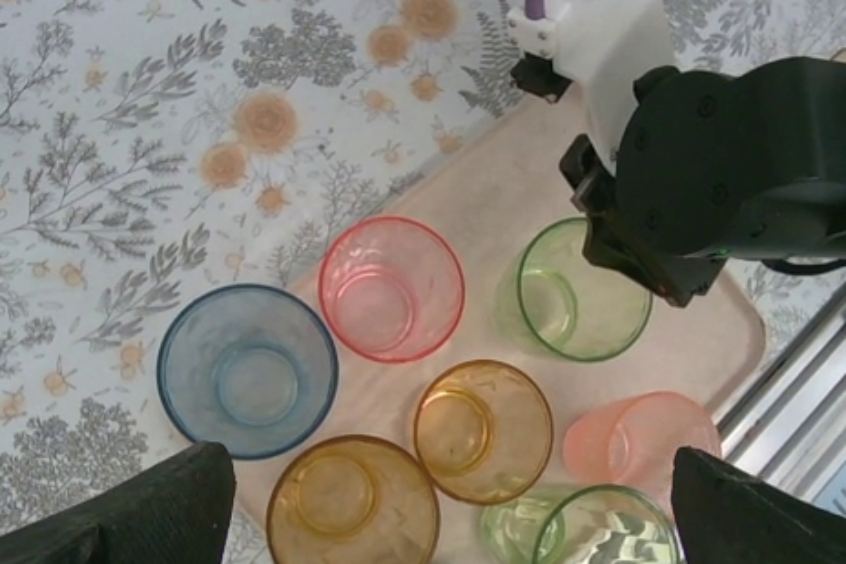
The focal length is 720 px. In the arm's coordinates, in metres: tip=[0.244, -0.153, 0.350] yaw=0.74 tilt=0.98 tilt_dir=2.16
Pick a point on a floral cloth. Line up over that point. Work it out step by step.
Floral cloth: at (124, 121)
Where the gripper would land: (363, 447)
Gap right in the picture ~ -0.147 m
Gap up in the picture ~ 0.211 m
Picture right, in the arm's axes = (cos(yaw), sin(yaw)) = (cos(0.74), sin(0.74)) = (0.738, 0.674)
Picture up, in the arm's axes = (-sin(yaw), cos(yaw)) = (-0.674, 0.738)
Move = gap right * picture right + gap up * picture up = -0.147 * (0.738, 0.674) + 0.211 * (-0.674, 0.738) = (-0.251, 0.057) m
Target = tip + move = (0.244, -0.153) + (-0.251, 0.057) = (-0.007, -0.096) m
Distance to move = sqrt((-0.251)**2 + 0.057**2) = 0.257 m
Lined up already (within 0.02 m)? 0.257 >= 0.02, so no
